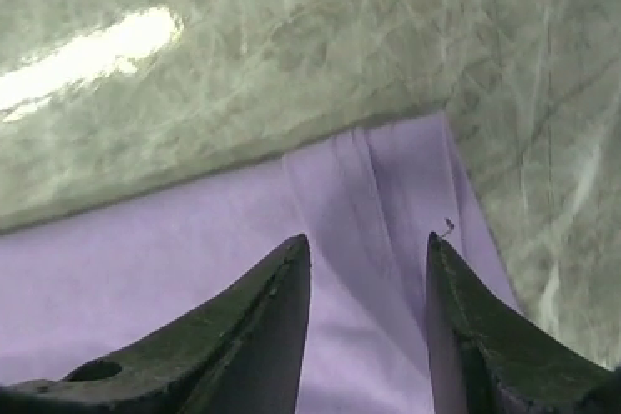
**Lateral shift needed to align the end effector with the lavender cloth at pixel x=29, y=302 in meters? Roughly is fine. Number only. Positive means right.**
-0.10

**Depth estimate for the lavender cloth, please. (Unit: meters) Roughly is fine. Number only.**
0.19

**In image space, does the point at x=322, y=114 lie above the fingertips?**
yes

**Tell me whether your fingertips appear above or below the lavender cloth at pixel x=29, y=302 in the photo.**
above

